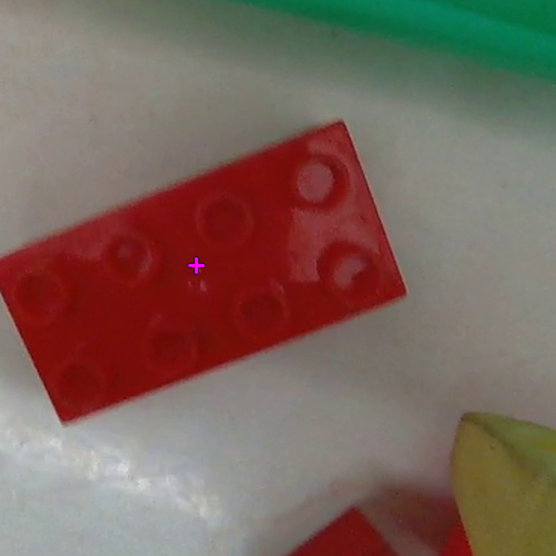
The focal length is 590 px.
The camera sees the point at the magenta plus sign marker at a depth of 97 millimetres.
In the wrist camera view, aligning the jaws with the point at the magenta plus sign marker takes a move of 2 millimetres to the left and 23 millimetres up.
